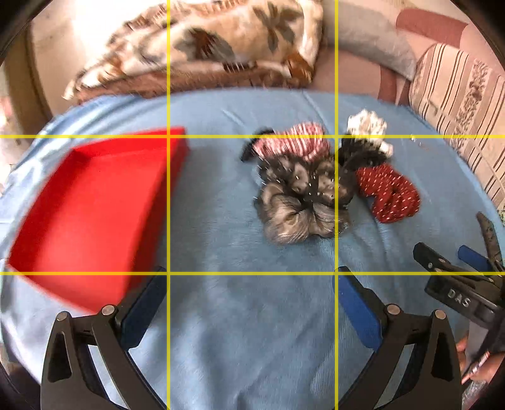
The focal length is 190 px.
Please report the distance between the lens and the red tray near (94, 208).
18.1 cm or so.
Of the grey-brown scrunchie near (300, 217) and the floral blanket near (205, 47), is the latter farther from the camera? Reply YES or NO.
YES.
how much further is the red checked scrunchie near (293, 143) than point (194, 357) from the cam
The red checked scrunchie near (293, 143) is farther by 6.1 cm.
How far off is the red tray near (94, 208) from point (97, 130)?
About 27.0 cm.
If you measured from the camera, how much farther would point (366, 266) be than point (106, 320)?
Point (366, 266) is 9.6 cm farther back.
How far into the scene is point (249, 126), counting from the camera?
About 29.1 cm.
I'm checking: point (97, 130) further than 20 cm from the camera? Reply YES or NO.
YES.
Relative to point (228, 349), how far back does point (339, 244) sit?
My estimate is 5.6 cm.
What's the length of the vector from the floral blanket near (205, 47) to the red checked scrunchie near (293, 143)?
Around 39.3 cm.
